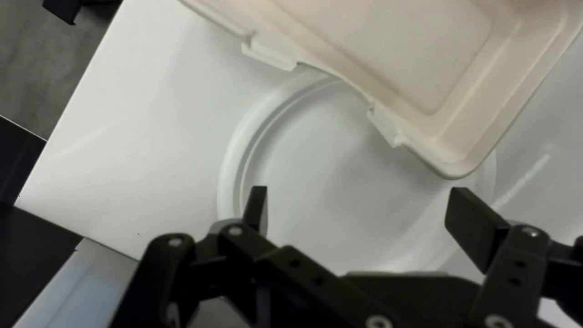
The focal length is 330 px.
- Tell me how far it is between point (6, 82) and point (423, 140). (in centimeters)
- 127.4 cm
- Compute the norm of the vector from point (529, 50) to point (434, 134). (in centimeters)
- 7.9 cm
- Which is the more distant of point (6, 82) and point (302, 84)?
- point (6, 82)
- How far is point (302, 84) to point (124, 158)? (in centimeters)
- 14.8 cm
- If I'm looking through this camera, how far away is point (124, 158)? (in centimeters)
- 25.7 cm
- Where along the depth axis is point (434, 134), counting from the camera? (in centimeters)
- 24.5 cm
